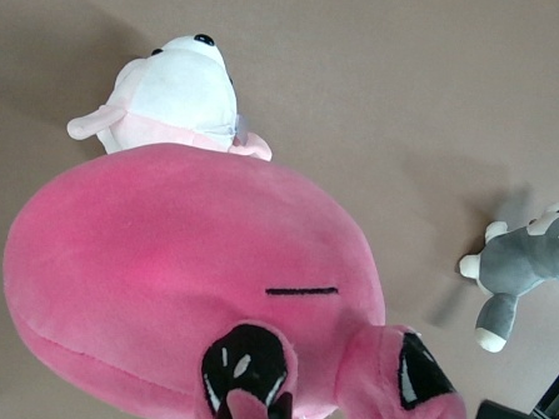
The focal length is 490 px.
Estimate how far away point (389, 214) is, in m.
0.715
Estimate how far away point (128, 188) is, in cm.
19.2
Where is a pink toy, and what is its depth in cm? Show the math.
Position in the image: (180, 278)
Edges: (6, 255), (416, 334)
Size in the image = √((416 - 6)² + (334 - 255)²) = 418 px
Real size ≈ 15.9 cm
Depth = focal length × real size / size in the image = 490 × 15.9 / 418 = 18.6 cm
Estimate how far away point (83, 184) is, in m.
0.193
